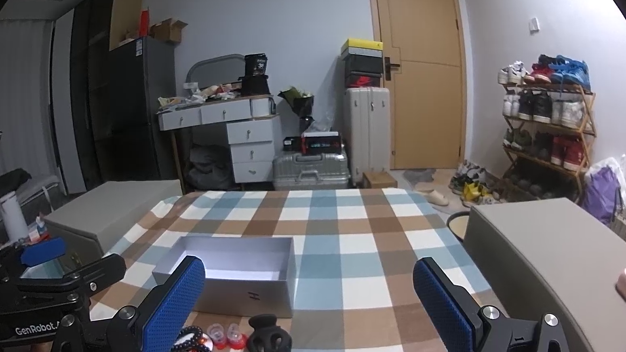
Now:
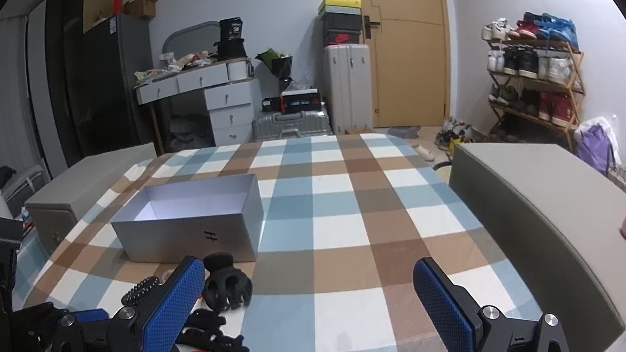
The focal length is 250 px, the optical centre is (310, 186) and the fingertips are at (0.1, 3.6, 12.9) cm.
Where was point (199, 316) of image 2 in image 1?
out of view
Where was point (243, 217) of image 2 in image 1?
[286, 284]
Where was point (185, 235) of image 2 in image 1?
[229, 293]
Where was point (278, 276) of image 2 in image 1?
[313, 332]
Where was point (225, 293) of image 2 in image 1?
[270, 349]
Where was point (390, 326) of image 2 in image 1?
out of view
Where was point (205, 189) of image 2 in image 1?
[242, 247]
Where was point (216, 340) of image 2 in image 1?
out of view
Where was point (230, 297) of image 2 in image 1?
out of view
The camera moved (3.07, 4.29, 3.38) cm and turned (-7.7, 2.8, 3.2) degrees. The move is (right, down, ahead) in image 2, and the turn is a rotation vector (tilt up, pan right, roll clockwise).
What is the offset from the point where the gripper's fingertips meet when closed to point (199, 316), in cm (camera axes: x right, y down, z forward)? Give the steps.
Same point in image 1: out of view, so can't triangulate
Depth ≈ 18.0 cm
Right of the camera ≈ -9.7 cm
Down from the camera ≈ 11.4 cm
Offset = (right, down, depth) − fingertips = (-9.7, 11.4, 18.0) − (0.1, 3.6, 12.9) = (-9.8, 7.8, 5.1) cm
Is that point where the fingertips would close? no
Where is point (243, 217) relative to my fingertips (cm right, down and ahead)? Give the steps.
Same point in image 1: (286, 284)
Lens distortion: small
With the camera's turn undone = (286, 284) rotated by (7.7, -2.8, -3.2) degrees = (279, 249)
Shift in x = 279 − 243 = 36 px
Pixels from centre = 279 − 310 = -31 px
Depth = (focal length × move right − pixels from centre × move ahead) ÷ shift = (250 × 3.07 − (-31) × 3.38) ÷ 36 = (767.5 − (-104.78)) ÷ 36 = 872.28 ÷ 36 = 24.2 cm
Right of the camera ≈ -6.7 cm
Down from the camera ≈ 3.1 cm
Offset = (right, down, depth) − fingertips = (-6.7, 3.1, 24.2) − (0.1, 3.6, 12.9) = (-6.8, -0.5, 11.3) cm
Is that point where the fingertips would close? no
